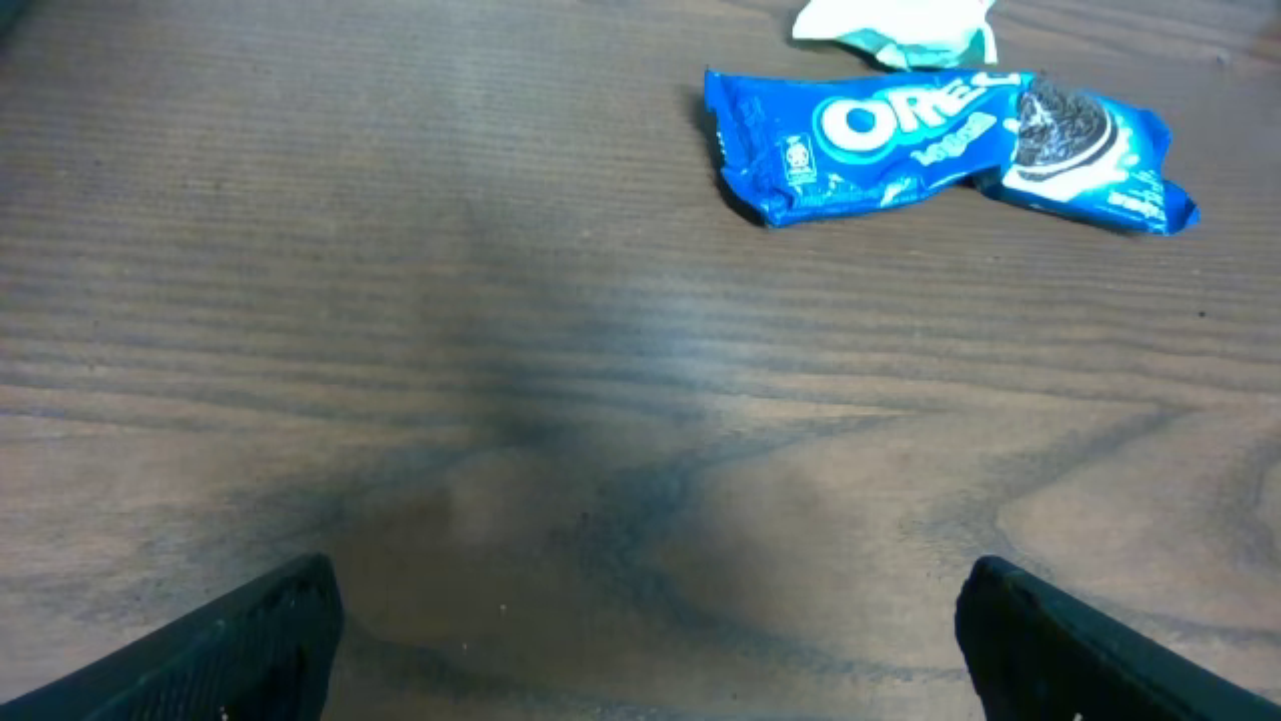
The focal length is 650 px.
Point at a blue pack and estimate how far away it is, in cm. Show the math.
Position in the image: (847, 147)
Opposite edges: (721, 148), (1013, 148)
Size in the image = 1013 − 721 = 292 px
Real size ≈ 10.5 cm
Distance from the camera = focal length × real size ÷ size in the image = 650 × 10.5 ÷ 292 = 23.4 cm
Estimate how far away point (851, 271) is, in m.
0.226
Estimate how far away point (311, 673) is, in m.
0.092
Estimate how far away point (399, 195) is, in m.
0.207
